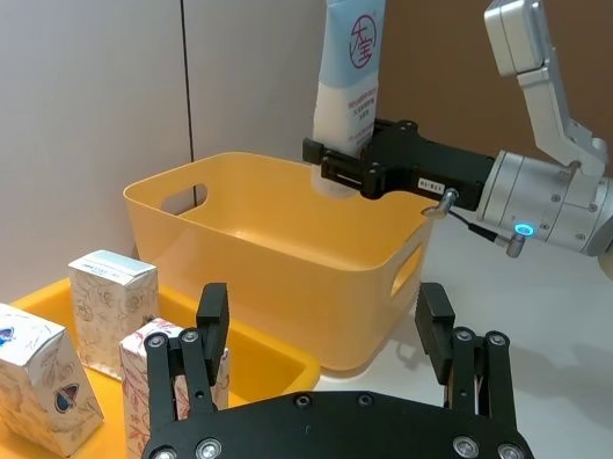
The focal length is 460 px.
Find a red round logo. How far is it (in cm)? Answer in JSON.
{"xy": [362, 44], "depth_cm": 33.9}
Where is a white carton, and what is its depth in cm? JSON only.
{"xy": [22, 357], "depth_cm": 26.8}
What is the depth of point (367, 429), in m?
0.120
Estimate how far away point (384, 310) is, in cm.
40.7
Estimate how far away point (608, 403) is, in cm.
39.6
